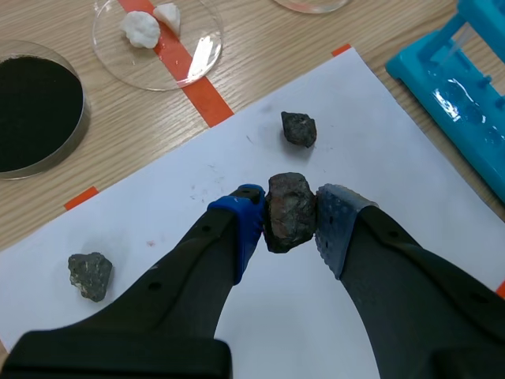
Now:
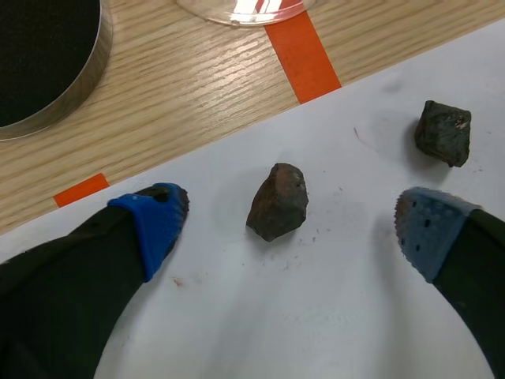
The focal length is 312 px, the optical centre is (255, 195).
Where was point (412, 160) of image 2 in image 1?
[286, 149]
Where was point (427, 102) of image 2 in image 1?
[282, 112]
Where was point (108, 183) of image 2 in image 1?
[98, 191]
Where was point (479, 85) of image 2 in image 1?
[318, 100]
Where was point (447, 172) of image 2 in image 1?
[310, 153]
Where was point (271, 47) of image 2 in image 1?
[187, 99]
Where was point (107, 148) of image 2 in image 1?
[95, 171]
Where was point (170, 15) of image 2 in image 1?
[124, 90]
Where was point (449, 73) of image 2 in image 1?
[299, 96]
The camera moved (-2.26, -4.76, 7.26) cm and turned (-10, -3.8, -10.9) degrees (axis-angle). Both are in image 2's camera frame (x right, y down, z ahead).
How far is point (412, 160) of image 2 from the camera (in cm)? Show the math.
In image 1: (286, 149)
Lens distortion: small
Without the rotation = (286, 149) rotated by (10, 3.8, 10.9) degrees = (323, 100)
Disparity in x = 323 − 412 = -89 px
Pixels from centre = 323 − 255 = 68 px
Depth = (focal length × move right − pixels from centre × move ahead) / disparity = (312 × (-2.26) − 68 × 7.26) / (-89) = (-705.12 − 493.68) / (-89) = -1198.8 / (-89) = 13.5 cm
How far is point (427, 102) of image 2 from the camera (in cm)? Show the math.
In image 1: (282, 112)
Lens distortion: small
Without the rotation = (282, 112) rotated by (10, 3.8, 10.9) degrees = (327, 59)
Disparity in x = 327 − 427 = -100 px
Pixels from centre = 327 − 255 = 72 px
Depth = (focal length × move right − pixels from centre × move ahead) / disparity = (312 × (-2.26) − 72 × 7.26) / (-100) = (-705.12 − 522.72) / (-100) = -1227.84 / (-100) = 12.3 cm
